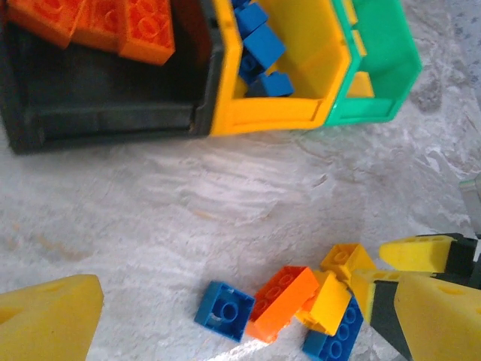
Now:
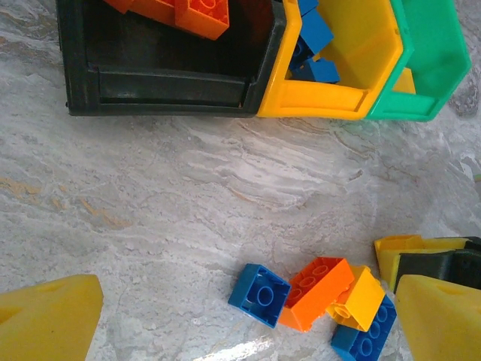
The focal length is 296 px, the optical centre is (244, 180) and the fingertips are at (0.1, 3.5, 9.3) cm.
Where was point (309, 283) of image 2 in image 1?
[274, 294]
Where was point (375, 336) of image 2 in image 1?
[344, 338]
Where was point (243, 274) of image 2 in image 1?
[207, 292]
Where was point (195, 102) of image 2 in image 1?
[144, 130]
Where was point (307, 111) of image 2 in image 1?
[262, 126]
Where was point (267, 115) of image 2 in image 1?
[220, 134]
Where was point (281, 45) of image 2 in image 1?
[222, 69]
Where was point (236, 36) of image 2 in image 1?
[185, 58]
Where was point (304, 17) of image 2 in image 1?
[254, 33]
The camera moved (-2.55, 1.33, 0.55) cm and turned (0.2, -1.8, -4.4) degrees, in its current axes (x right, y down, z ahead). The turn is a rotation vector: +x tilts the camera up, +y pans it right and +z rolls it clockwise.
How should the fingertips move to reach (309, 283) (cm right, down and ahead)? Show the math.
Same point in image 1: (274, 294)
Lens distortion: small
Without the rotation = (274, 294) rotated by (-0.2, 1.8, 4.4) degrees = (275, 298)
Shift in x = 275 - 309 = -34 px
Pixels from centre = 275 - 244 = 31 px
Depth = (focal length * move right - pixels from centre * move ahead) / shift = (296 * (-2.55) - 31 * 0.55) / (-34) = (-754.8 - 17.05) / (-34) = -771.85 / (-34) = 22.7 cm
Right of the camera = (x - centre x) * depth / focal length = (309 - 244) * 22.7 / 296 = 5.0 cm
Down from the camera = (y - centre y) * depth / focal length = (283 - 180) * 22.7 / 296 = 7.9 cm
Offset = (right, down, depth) - fingertips = (5.0, 7.9, 22.7) - (0.1, 3.5, 9.3) = (4.9, 4.4, 13.4) cm
Is that point where the fingertips would close? no
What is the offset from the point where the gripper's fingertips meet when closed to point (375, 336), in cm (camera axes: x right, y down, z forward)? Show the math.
Same point in image 1: (344, 338)
Lens distortion: small
Without the rotation = (344, 338) rotated by (-0.2, 1.8, 4.4) degrees = (342, 349)
Shift in x = 342 - 375 = -33 px
Pixels from centre = 342 - 244 = 98 px
Depth = (focal length * move right - pixels from centre * move ahead) / shift = (296 * (-2.55) - 98 * 0.55) / (-33) = (-754.8 - 53.9) / (-33) = -808.7 / (-33) = 24.5 cm
Right of the camera ≈ 11.0 cm
Down from the camera ≈ 13.1 cm
Offset = (right, down, depth) - fingertips = (11.0, 13.1, 24.5) - (0.1, 3.5, 9.3) = (10.9, 9.6, 15.2) cm
Is that point where the fingertips would close? no
